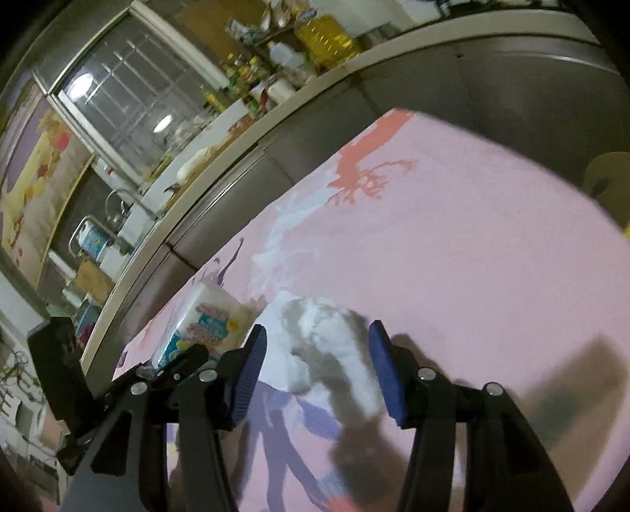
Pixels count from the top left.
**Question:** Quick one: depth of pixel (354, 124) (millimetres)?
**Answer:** Roughly 640 millimetres from the viewpoint.

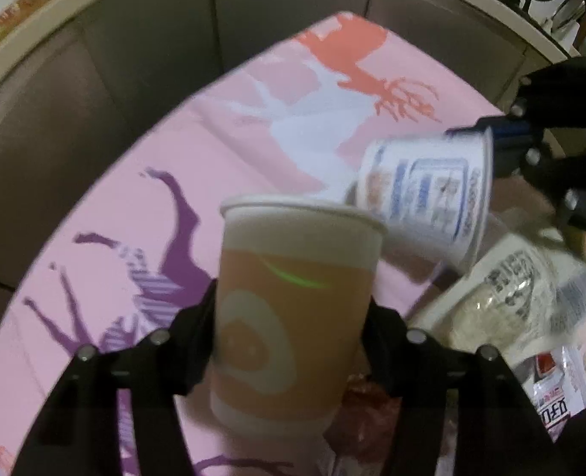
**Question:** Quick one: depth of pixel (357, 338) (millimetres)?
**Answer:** Roughly 89 millimetres from the viewpoint.

